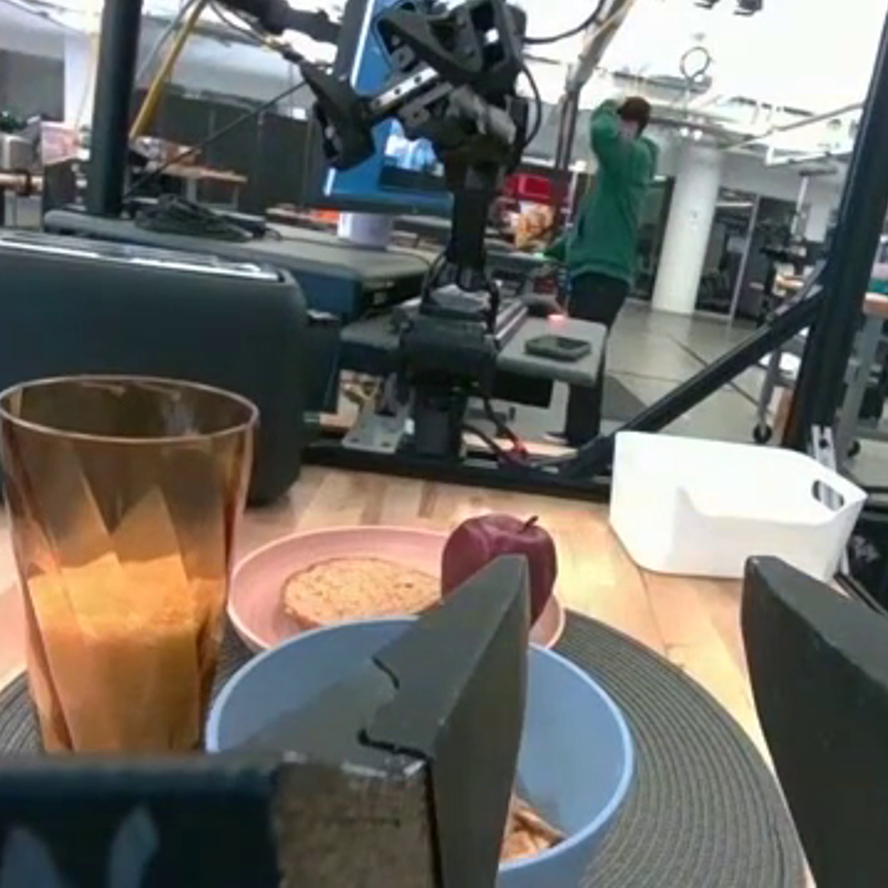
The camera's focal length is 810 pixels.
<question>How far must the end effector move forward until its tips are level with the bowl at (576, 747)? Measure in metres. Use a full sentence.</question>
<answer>The gripper's remaining advance to be level with the bowl at (576, 747) is 0.170 m.</answer>
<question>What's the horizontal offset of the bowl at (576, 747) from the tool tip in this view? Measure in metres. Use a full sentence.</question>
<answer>The sideways correction needed to align the end effector with the bowl at (576, 747) is 0.006 m left.</answer>
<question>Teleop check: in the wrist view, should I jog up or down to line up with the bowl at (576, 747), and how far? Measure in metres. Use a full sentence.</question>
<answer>In the gripper frame, the vertical correction needed to align with the bowl at (576, 747) is 0.171 m down.</answer>
